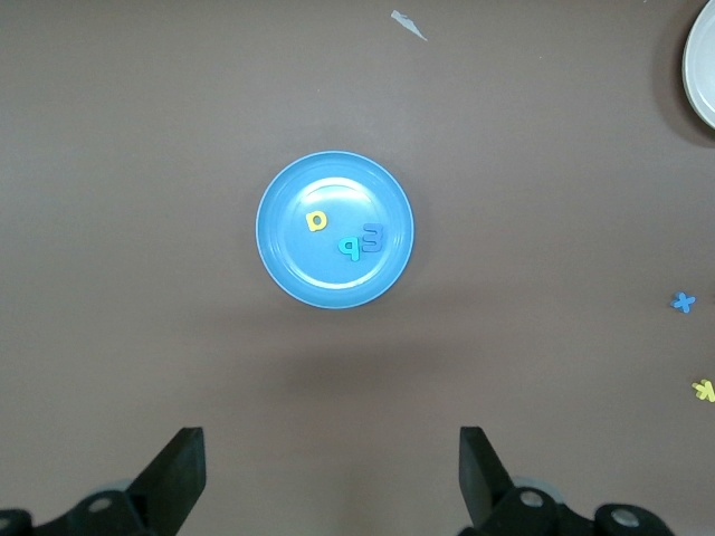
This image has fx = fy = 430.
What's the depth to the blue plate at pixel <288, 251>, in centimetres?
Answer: That's 56.2 cm.
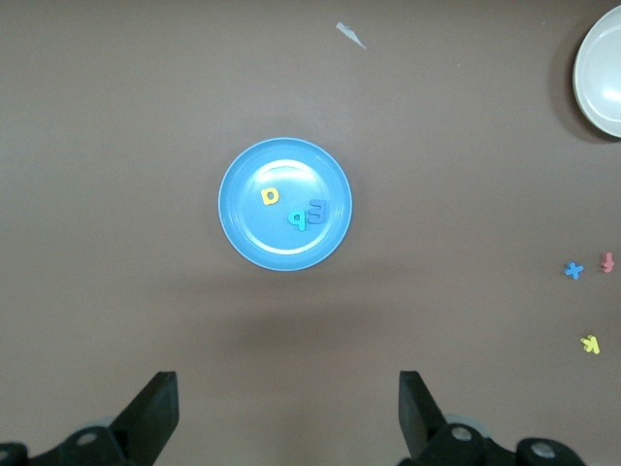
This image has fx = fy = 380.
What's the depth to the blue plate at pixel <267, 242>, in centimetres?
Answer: That's 58.0 cm.
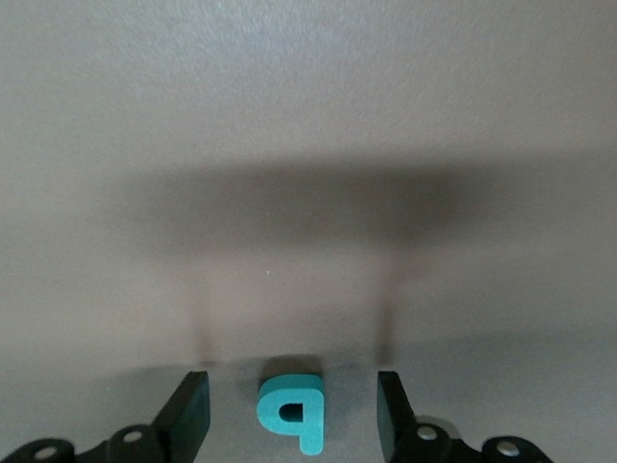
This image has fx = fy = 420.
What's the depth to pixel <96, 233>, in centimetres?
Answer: That's 14.5 cm.
